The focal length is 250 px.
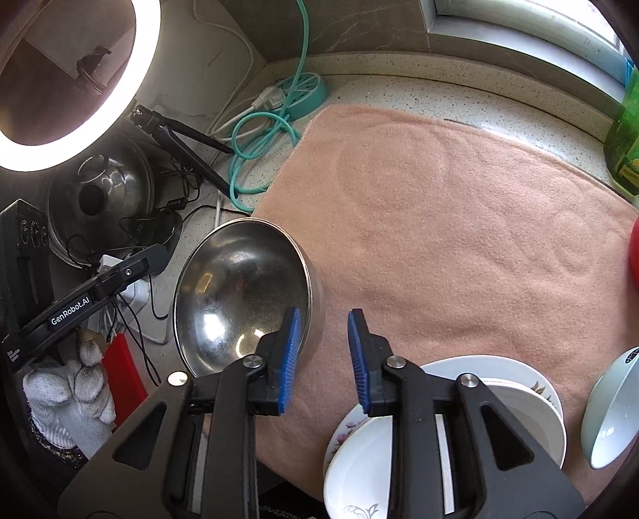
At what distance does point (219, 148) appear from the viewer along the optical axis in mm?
366

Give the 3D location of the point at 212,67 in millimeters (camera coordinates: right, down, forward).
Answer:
(-204, -348, 332)

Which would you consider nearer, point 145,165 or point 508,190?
point 508,190

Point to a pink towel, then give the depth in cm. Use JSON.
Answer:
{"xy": [459, 224], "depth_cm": 18.7}

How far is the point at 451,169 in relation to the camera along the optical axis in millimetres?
206

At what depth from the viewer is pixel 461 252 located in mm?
180

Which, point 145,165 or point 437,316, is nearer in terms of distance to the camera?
point 437,316

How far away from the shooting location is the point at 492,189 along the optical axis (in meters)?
0.183

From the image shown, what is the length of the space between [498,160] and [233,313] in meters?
0.296

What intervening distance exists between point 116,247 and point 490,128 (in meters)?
0.688

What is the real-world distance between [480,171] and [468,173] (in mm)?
13

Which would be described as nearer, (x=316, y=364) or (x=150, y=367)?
(x=316, y=364)

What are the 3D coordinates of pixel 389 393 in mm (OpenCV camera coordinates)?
(21, 44, 66)

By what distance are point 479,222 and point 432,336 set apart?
0.105m

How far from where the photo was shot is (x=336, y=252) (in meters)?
0.226

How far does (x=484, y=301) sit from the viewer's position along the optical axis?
160 mm

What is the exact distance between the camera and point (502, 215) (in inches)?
6.81

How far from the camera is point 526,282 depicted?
0.486ft
